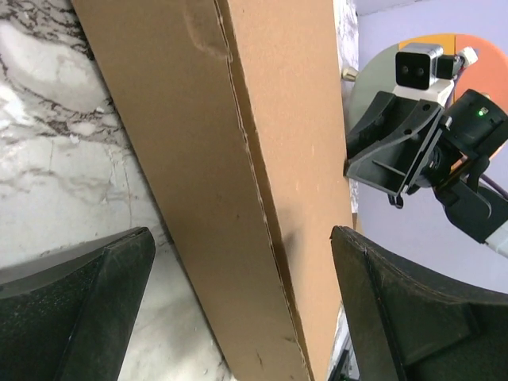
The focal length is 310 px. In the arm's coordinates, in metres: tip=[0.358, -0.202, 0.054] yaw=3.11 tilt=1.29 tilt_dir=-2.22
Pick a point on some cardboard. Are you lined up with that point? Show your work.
Cardboard: pixel (225, 87)
Spot straight below the gripper: (241, 233)
Gap right in the image ~ -0.045 m
Gap up in the image ~ 0.053 m
Image right, in the arm's axes = (cos(yaw), sin(yaw)) = (cos(3.11), sin(3.11)) = (-1.000, 0.032)
Image up, in the arm's axes = (-sin(yaw), cos(yaw)) = (-0.032, -1.000)
Move = gap right * image right + gap up * image up = -0.045 * (-1.000, 0.032) + 0.053 * (-0.032, -1.000) = (0.043, -0.054) m
New position = tip + move = (0.358, -0.202) + (0.043, -0.054) = (0.401, -0.256) m
Length of the move = sqrt(0.043**2 + (-0.054)**2) = 0.069 m
Lined up (within 0.02 m)? 0.069 >= 0.02, so no
